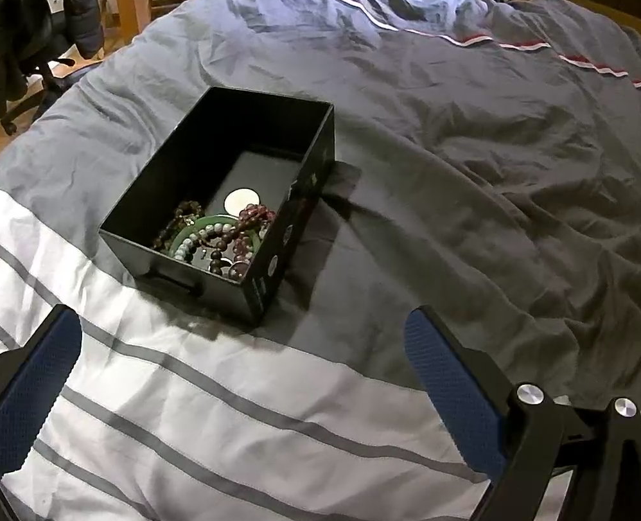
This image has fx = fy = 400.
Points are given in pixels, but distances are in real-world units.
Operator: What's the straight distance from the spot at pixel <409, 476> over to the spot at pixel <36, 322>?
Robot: approx. 29.0 cm
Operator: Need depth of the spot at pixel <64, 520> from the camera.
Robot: approx. 17.9 cm
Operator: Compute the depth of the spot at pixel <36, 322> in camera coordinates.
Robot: approx. 25.6 cm
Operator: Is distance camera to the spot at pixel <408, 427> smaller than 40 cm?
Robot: yes
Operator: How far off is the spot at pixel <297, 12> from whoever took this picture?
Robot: approx. 47.2 cm
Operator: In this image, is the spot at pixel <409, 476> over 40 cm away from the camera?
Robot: no
